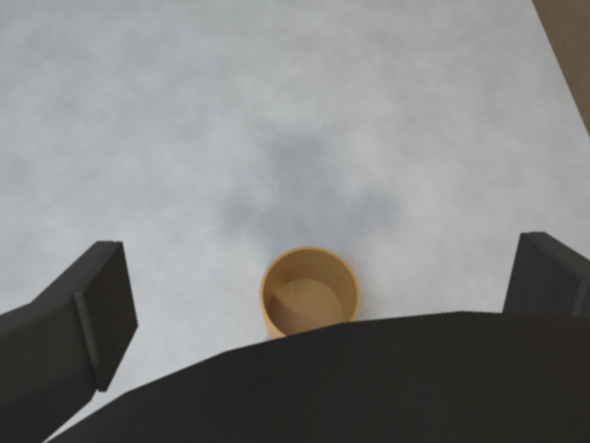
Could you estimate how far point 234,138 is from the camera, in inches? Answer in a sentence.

Point 234,138 appears at a camera distance of 21.7 inches.

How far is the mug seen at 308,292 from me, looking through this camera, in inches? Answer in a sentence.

From the lens, the mug seen at 308,292 is about 18.3 inches away.

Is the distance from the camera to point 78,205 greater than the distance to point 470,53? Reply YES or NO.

NO

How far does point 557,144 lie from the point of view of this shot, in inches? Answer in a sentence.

From where the picture was taken, point 557,144 is about 21.9 inches away.

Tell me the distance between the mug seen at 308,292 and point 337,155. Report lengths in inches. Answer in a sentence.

The estimated distance from point 337,155 to the mug seen at 308,292 is 7.3 inches.

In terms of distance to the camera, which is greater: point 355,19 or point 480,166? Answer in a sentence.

Between point 355,19 and point 480,166, the object deeper in the scene is point 355,19.

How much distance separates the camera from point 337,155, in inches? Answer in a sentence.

In camera coordinates, point 337,155 has a depth of 21.4 inches.

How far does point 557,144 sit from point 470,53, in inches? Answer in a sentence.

The distance from point 470,53 to point 557,144 is 7.2 inches.

